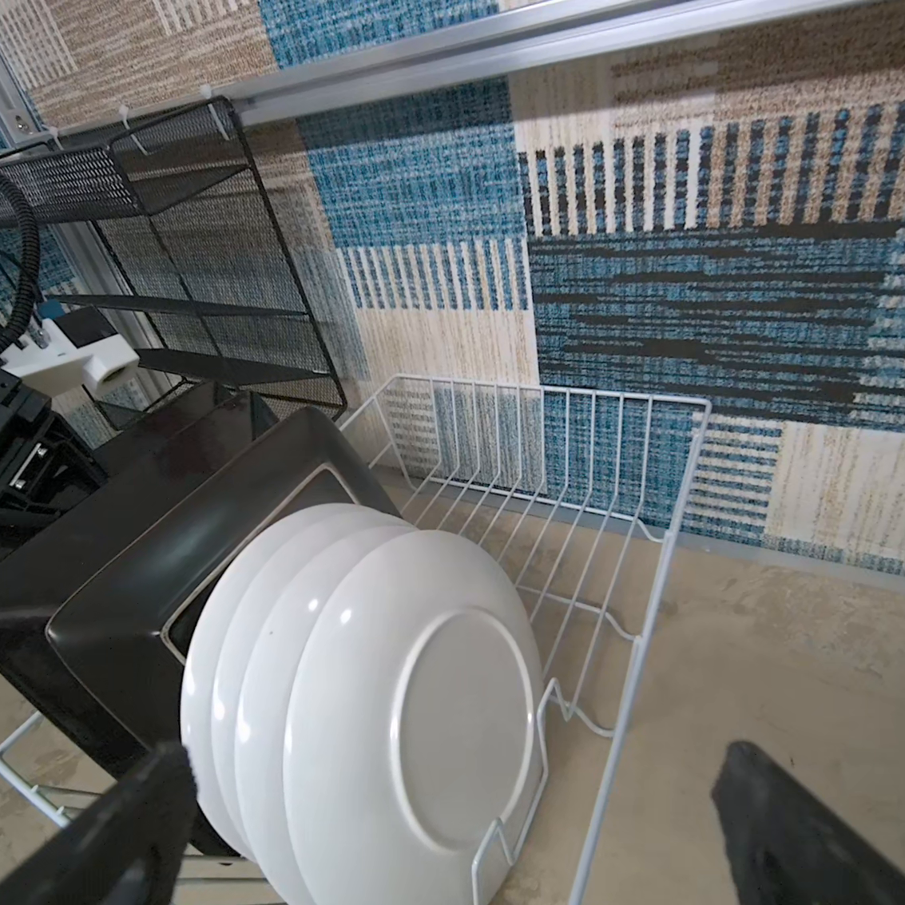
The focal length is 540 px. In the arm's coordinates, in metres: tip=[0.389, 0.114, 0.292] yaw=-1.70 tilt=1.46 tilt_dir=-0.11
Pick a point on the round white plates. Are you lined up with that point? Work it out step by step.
Round white plates: pixel (404, 705)
Where the gripper would land if it went straight down: below the image
Offset right in the image ≈ -0.046 m
Offset up in the image ≈ 0.106 m
Image right, in the arm's axes = (cos(yaw), sin(yaw)) = (cos(-1.70), sin(-1.70)) = (-0.129, -0.992)
Image up, in the arm's axes = (-sin(yaw), cos(yaw)) = (0.992, -0.129)
Move = offset right * image right + offset up * image up = -0.046 * (-0.129, -0.992) + 0.106 * (0.992, -0.129) = (0.111, 0.032) m
New position = tip + move = (0.389, 0.114) + (0.111, 0.032) = (0.500, 0.146) m
Length of the move = sqrt(0.111^2 + 0.032^2) = 0.116 m
Lined up (within 0.02 m)? 0.116 >= 0.02, so no
